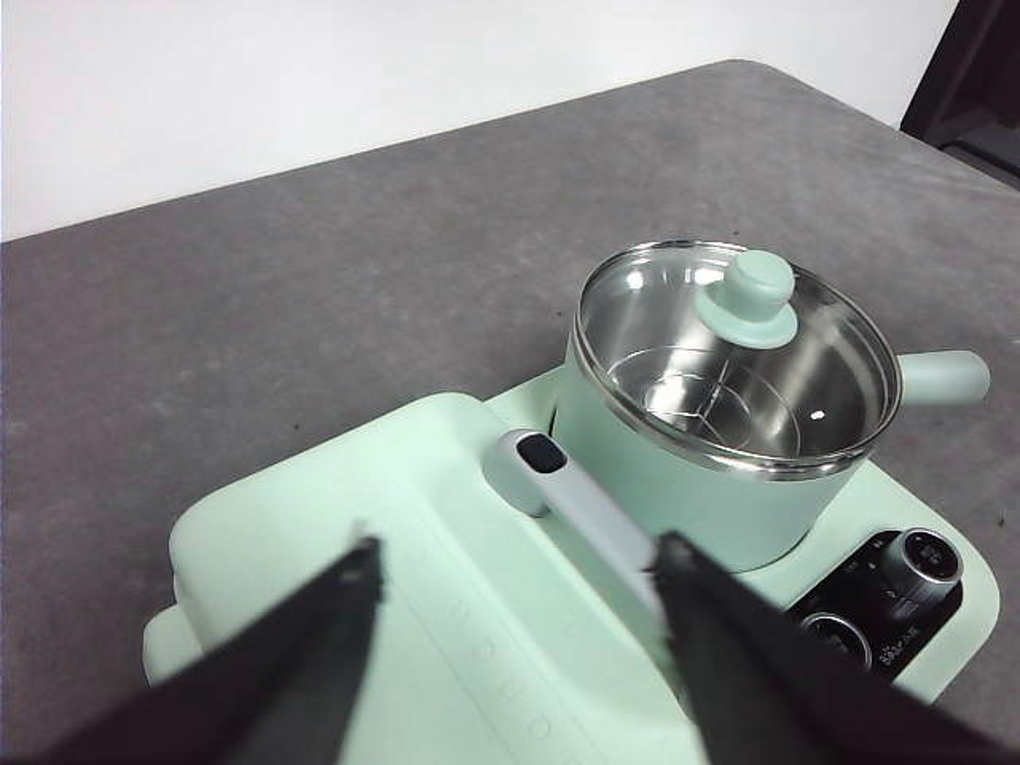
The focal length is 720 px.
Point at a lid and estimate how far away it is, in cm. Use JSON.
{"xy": [727, 391], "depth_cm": 40.9}
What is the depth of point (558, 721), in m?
0.272
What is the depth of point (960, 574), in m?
0.359
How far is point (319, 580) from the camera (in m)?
0.103
